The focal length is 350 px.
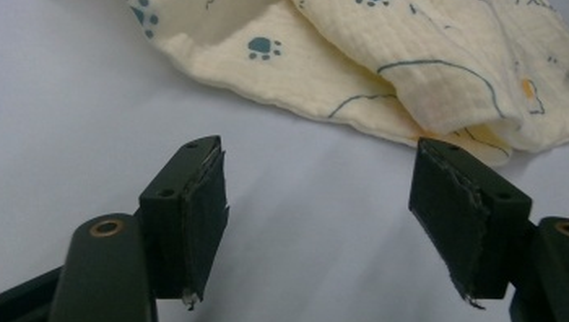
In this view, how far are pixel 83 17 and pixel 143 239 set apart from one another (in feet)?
0.466

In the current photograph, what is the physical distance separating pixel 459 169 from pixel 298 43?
0.112m

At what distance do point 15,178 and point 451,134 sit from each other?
0.551 feet

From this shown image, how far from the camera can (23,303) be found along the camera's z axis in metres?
0.062

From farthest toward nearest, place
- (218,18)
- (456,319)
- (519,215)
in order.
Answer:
(218,18)
(456,319)
(519,215)

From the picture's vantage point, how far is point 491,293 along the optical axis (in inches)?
2.86

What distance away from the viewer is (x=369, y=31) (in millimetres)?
149

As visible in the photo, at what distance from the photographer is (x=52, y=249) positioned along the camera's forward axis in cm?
11.3

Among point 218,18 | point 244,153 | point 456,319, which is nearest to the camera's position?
point 456,319

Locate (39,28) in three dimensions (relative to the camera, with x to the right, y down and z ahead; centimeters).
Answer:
(-10.8, -5.9, 16.1)

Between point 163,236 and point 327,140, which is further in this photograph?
point 327,140

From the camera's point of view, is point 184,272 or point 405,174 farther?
point 405,174

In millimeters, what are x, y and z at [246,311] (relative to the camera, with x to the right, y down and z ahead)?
(-12, 47, 110)

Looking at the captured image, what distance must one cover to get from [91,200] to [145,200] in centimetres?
6.4

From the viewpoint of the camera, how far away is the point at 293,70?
163mm

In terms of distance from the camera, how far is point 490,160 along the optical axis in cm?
15.0

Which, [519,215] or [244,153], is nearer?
[519,215]

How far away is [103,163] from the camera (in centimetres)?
13.1

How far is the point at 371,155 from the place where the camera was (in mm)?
146

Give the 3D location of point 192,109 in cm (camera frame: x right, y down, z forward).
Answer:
(-3.8, -2.1, 14.8)

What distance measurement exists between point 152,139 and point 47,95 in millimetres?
47

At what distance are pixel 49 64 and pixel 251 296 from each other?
128 mm

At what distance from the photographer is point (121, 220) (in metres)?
0.074
